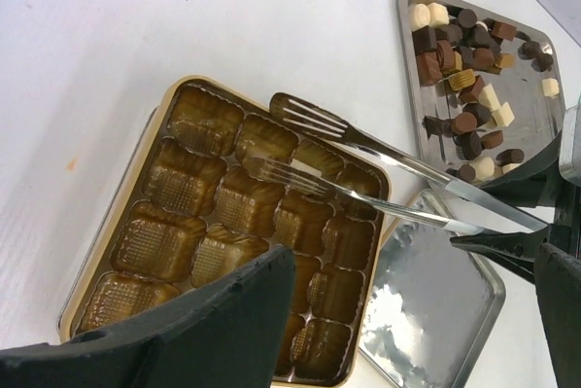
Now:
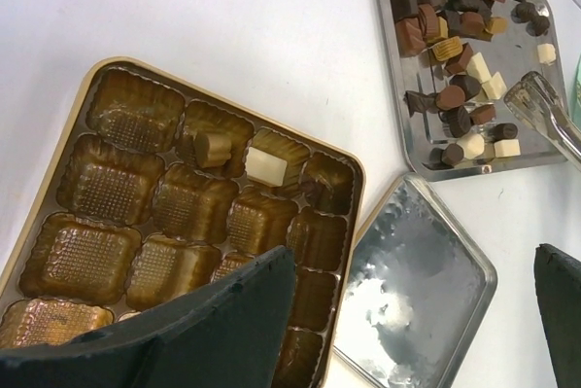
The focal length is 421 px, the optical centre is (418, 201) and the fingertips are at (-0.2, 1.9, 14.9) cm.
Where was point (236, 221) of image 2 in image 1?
[278, 220]
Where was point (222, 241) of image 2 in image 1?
[270, 236]
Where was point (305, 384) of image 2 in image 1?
[333, 372]
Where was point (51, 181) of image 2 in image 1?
[139, 175]
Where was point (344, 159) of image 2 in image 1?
[372, 172]
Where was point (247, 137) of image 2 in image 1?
[290, 149]
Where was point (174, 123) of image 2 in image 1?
[231, 133]
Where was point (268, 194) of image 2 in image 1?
[308, 197]
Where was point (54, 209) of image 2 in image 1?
[140, 198]
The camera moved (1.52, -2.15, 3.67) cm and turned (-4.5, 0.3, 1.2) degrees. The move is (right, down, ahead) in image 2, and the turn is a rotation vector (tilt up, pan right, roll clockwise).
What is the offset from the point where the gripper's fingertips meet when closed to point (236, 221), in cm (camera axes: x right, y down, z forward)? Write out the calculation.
In image 1: (278, 220)
Lens distortion: small
Corrected for the turn = (278, 220) rotated by (4.5, -0.3, -1.2) degrees = (276, 190)
Parallax in x = 276 - 236 = 40 px
Pixels from centre = 276 - 418 = -142 px
Depth = (focal length · move right - pixels from centre · move ahead) / parallax = (421 · 1.52 - (-142) · 3.67) / 40 = (639.92 - (-521.14)) / 40 = 1161.06 / 40 = 29.0 cm
Right of the camera = (x - centre x) · depth / focal length = (236 - 418) · 29.0 / 421 = -12.5 cm
Down from the camera = (y - centre y) · depth / focal length = (221 - 201) · 29.0 / 421 = 1.4 cm
From the fingertips = (right, down, depth) - fingertips = (-12.5, 1.4, 29.0) - (-0.2, 1.9, 14.9) = (-12.3, -0.5, 14.1) cm
Between the fingers? no
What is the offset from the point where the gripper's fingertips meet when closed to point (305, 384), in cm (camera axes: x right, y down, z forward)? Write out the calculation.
In image 1: (333, 372)
Lens distortion: small
Corrected for the turn = (333, 372) rotated by (4.5, -0.3, -1.2) degrees = (336, 336)
Parallax in y = 336 - 384 = -48 px
Pixels from centre = 336 - 201 = 135 px
Depth = (focal length · move down - pixels from centre · move ahead) / parallax = (421 · (-2.15) - 135 · 3.67) / (-48) = (-905.15 - 495.45) / (-48) = -1400.6 / (-48) = 29.2 cm
Right of the camera = (x - centre x) · depth / focal length = (305 - 418) · 29.2 / 421 = -7.8 cm
Down from the camera = (y - centre y) · depth / focal length = (384 - 201) · 29.2 / 421 = 12.7 cm
From the fingertips = (right, down, depth) - fingertips = (-7.8, 12.7, 29.2) - (-0.2, 1.9, 14.9) = (-7.6, 10.8, 14.3) cm
Between the fingers? no
